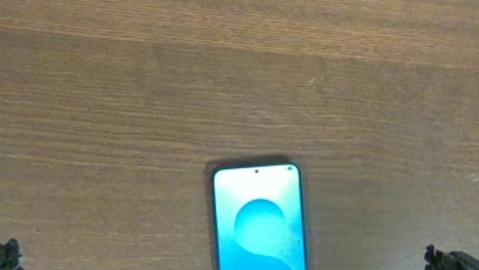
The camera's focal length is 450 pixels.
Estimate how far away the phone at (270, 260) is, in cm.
37.8
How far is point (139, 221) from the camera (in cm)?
36.2
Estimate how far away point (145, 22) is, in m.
0.38
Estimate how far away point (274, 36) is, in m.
0.40
